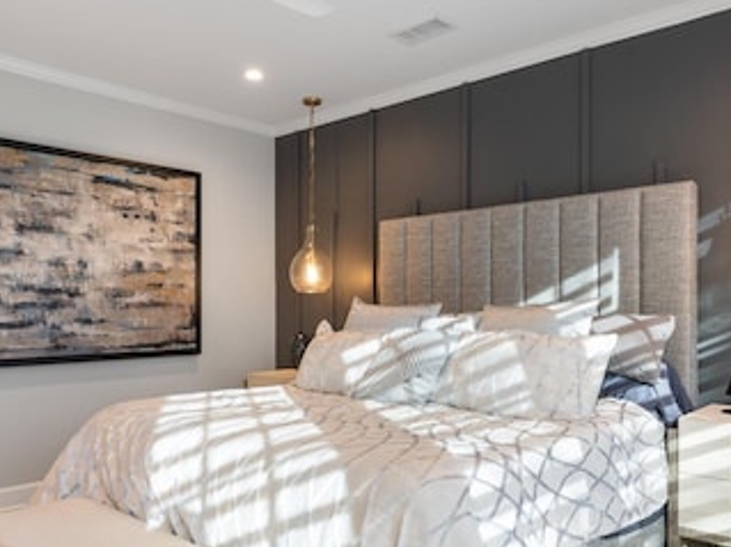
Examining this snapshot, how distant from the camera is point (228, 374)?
203 inches

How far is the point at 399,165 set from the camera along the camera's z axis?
4.65 metres

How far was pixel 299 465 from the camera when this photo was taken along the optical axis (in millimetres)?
1918

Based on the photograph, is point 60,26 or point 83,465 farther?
point 60,26

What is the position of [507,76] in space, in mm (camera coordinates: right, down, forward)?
(898, -1229, 4072)

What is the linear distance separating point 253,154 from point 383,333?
2.53 metres

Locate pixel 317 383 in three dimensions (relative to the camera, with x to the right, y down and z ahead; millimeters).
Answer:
(-248, 582, 3330)

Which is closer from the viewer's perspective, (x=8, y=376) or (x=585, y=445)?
(x=585, y=445)

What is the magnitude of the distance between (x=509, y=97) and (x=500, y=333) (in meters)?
1.72

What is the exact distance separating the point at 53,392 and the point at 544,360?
320 cm

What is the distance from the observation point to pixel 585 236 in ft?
11.5

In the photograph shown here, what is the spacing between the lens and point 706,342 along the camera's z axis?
3148 mm

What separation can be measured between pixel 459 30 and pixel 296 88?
4.54 feet

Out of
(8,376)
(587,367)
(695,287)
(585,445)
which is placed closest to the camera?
(585,445)

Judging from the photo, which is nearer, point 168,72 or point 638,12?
point 638,12

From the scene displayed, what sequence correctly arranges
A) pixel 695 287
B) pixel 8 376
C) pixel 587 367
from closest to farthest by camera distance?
pixel 587 367
pixel 695 287
pixel 8 376

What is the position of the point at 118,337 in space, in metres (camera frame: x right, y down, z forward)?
(-1.71, 0.46, 4.48)

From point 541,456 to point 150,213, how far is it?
3.53 m

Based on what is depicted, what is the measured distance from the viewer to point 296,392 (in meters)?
3.33

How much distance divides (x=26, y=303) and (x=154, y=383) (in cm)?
106

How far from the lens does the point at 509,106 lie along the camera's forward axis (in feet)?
13.3

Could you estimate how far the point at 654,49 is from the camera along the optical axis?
11.3 ft

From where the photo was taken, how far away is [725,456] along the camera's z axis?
8.48ft
